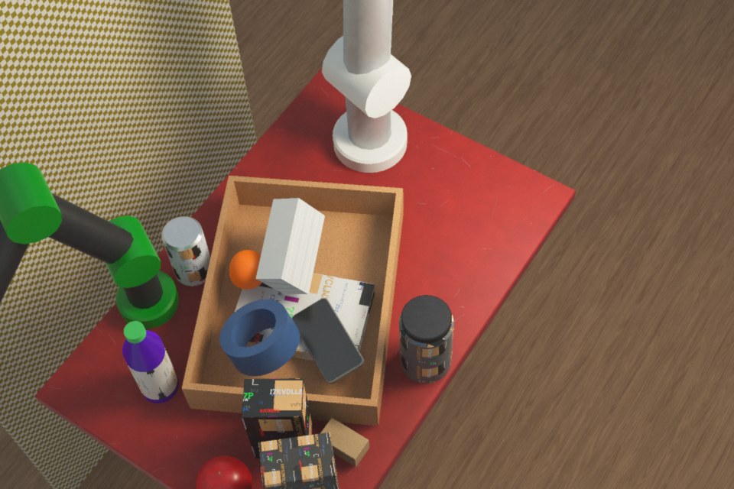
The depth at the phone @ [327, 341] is 1.75 m.
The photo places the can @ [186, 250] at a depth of 1.77 m.
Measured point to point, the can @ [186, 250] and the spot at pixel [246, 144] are 0.77 m apart.
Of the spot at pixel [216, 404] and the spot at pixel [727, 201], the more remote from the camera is the spot at pixel [727, 201].
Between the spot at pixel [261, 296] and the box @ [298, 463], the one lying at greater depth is the spot at pixel [261, 296].
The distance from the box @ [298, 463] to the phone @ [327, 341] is 0.28 m.
